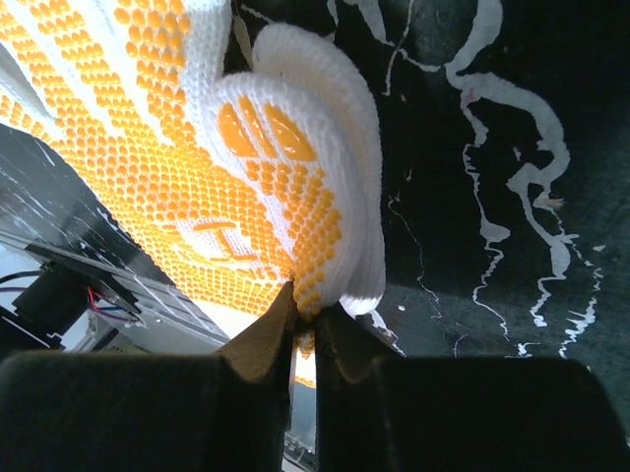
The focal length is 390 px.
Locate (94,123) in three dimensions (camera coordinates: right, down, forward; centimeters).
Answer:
(-7.0, -3.7, 12.1)

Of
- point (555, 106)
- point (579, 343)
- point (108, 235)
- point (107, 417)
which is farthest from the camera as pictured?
point (108, 235)

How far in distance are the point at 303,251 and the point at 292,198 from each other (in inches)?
0.72

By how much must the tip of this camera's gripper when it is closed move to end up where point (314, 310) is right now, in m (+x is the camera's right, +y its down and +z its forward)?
(0.002, 0.001, -0.034)

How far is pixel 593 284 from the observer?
9.2 centimetres

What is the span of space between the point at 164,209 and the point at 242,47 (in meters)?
0.069

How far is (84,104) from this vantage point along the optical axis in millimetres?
116

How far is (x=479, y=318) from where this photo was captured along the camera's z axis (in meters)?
0.127

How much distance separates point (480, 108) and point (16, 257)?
2.582 ft

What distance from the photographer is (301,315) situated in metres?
0.120

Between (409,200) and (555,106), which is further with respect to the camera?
(409,200)

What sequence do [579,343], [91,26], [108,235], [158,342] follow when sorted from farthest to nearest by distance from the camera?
[158,342] → [108,235] → [579,343] → [91,26]

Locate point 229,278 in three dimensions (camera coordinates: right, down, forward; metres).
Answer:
(-0.035, 0.016, 0.160)

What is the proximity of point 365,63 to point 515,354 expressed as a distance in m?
0.111

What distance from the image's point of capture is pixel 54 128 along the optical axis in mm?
130

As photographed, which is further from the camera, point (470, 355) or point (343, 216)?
point (470, 355)

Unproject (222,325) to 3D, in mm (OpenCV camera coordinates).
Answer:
(-47, 44, 197)

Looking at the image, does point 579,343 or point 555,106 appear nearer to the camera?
point 555,106

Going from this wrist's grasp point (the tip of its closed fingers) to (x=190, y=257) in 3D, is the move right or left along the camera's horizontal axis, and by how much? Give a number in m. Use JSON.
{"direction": "left", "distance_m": 0.049}

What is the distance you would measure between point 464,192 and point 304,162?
0.125ft

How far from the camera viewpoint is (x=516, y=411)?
0.030m

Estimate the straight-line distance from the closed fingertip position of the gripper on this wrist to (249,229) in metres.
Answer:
0.036

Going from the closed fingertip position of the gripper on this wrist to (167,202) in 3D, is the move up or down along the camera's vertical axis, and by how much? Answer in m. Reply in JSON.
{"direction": "up", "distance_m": 0.033}

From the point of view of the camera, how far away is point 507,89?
0.068 metres

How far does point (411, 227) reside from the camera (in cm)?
10.9

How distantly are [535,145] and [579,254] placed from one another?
3.2 centimetres

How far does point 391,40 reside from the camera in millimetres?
71
